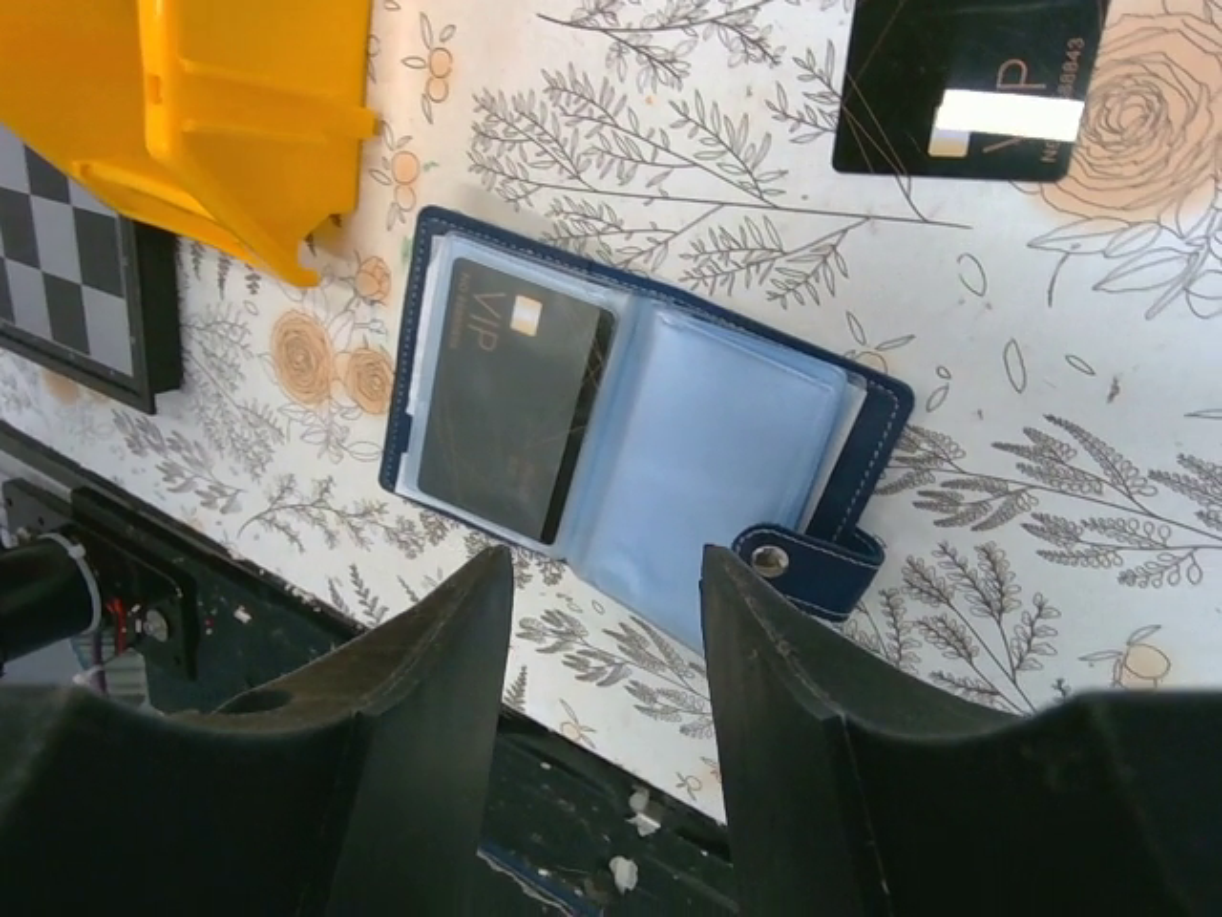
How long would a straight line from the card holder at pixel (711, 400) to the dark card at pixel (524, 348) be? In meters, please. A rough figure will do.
0.06
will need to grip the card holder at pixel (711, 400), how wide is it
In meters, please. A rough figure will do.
0.10
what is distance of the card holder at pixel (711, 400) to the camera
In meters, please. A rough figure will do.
0.21
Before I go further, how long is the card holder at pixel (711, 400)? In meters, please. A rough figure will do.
0.16
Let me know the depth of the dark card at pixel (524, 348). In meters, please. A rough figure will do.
0.23
